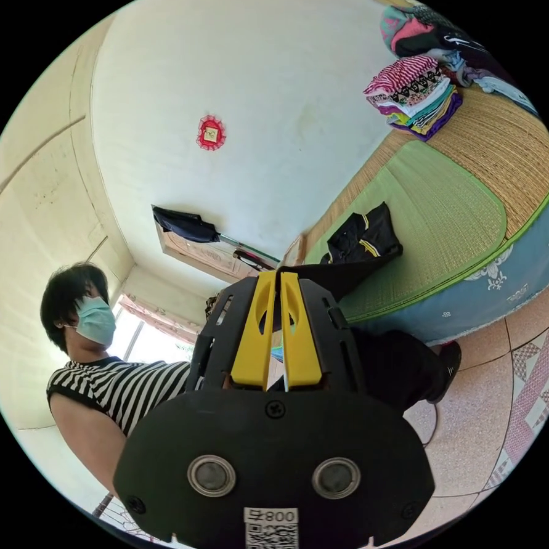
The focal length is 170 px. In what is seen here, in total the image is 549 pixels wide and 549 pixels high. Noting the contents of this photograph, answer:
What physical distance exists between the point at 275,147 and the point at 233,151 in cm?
30.5

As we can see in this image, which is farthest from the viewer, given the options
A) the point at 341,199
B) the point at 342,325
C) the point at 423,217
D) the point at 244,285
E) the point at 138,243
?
the point at 138,243

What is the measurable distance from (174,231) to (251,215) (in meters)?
0.966

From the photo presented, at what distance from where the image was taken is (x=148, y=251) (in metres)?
2.563

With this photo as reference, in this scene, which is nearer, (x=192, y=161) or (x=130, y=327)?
(x=192, y=161)

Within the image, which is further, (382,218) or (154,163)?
(154,163)

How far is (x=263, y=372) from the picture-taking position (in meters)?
0.060

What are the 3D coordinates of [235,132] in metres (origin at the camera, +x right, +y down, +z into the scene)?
(-0.264, -0.947, 0.905)

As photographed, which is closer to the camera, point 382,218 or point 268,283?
point 268,283

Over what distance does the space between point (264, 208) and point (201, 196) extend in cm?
61.2

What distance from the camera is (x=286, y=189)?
3.926 ft

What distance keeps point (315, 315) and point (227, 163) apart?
4.556 ft

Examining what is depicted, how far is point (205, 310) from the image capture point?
3.052 m

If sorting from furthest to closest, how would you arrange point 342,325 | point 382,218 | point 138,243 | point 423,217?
1. point 138,243
2. point 382,218
3. point 423,217
4. point 342,325

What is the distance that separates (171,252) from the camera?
2.470m

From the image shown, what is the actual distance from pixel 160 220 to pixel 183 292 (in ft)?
6.405

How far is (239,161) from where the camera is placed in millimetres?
1084

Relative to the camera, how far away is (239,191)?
1.305 meters

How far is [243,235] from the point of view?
1727 mm

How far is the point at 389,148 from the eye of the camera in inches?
25.37

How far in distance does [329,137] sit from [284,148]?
29.5 cm

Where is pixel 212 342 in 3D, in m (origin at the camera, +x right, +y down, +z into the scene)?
(-0.028, 0.030, 0.070)

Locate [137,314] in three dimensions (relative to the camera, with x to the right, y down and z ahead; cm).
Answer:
(-285.3, 81.7, 285.0)
